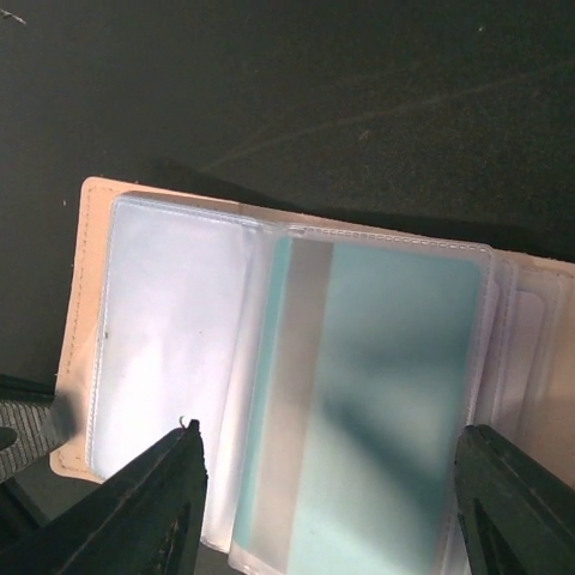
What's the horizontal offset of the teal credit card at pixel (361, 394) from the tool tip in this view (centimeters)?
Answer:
0.7 centimeters right.
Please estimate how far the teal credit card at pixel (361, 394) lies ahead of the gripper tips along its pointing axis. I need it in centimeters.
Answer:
1.1 centimeters.
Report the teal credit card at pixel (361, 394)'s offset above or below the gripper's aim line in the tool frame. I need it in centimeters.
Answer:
0.6 centimeters up.
